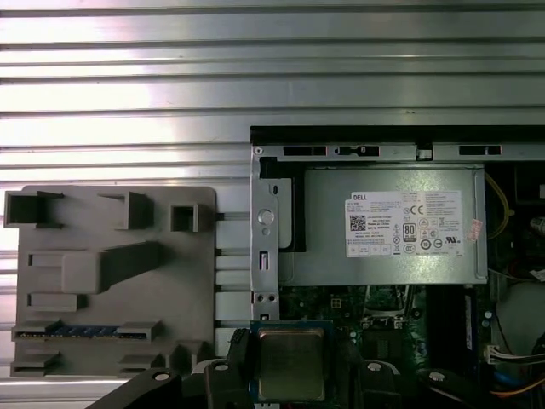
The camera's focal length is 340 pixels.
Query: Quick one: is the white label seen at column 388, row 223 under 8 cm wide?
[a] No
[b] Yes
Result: b
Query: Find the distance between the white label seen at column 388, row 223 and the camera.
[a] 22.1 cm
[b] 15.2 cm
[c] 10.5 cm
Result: a
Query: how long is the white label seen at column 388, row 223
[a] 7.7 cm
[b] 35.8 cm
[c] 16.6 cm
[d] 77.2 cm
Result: a
